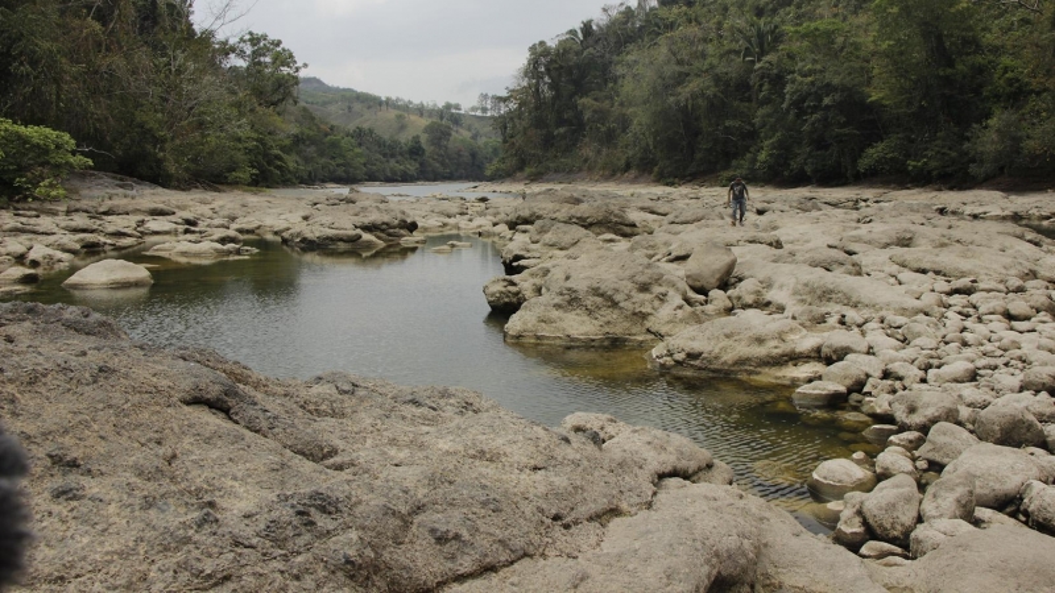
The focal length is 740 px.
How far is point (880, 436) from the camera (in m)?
7.500
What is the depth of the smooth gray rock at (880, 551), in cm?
490.2
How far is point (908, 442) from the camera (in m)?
7.031
